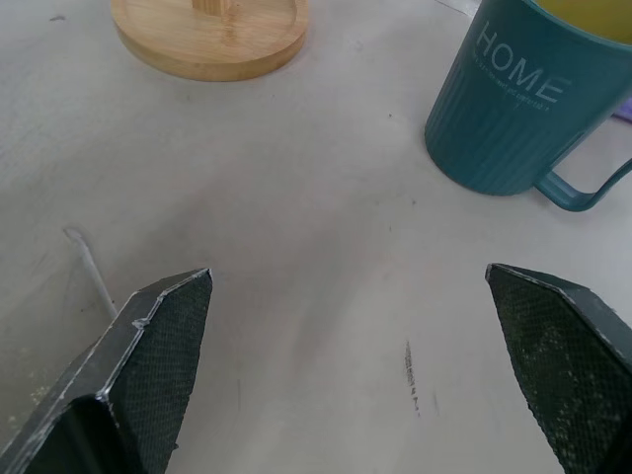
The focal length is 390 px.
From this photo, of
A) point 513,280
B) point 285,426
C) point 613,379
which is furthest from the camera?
point 285,426

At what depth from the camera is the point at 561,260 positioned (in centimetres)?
19.0

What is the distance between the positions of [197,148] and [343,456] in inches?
6.01

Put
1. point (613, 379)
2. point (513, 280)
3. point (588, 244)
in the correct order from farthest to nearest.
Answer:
point (588, 244)
point (513, 280)
point (613, 379)

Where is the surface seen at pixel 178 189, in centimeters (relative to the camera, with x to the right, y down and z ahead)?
(-6.3, -2.2, 18.4)

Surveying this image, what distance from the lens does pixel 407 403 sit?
0.482ft

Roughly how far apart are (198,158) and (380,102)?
0.369ft

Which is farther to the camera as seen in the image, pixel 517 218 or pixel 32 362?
pixel 517 218

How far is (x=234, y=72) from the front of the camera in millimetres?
227

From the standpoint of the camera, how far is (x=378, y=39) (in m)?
0.267

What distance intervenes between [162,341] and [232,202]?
117mm

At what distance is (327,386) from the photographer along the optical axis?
5.76 inches

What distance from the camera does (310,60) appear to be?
24.4 cm

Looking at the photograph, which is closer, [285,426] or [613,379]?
[613,379]

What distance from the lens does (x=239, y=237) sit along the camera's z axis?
0.174 meters

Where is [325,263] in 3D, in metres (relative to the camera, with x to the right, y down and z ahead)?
(0.006, 0.012, 0.173)

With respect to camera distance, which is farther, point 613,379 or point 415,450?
point 415,450

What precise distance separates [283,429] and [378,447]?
0.035 meters

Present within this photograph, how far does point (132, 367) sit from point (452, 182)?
0.610 ft

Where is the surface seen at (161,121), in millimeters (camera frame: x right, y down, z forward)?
(-78, -60, 203)

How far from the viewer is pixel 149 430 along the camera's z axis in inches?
2.56

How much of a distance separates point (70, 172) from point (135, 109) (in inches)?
1.91

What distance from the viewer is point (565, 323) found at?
7.1cm
